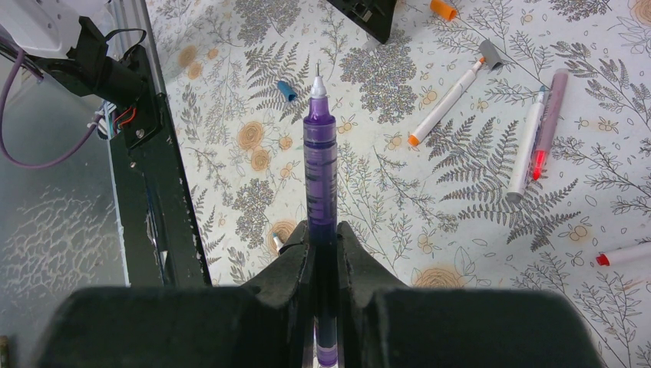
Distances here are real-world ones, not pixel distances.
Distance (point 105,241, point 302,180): 33.0cm.
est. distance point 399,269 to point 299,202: 13.3cm.
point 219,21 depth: 52.2cm.
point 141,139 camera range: 50.6cm.
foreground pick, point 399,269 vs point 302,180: Point 399,269.
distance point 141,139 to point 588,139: 55.8cm.
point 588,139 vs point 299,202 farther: Point 299,202.
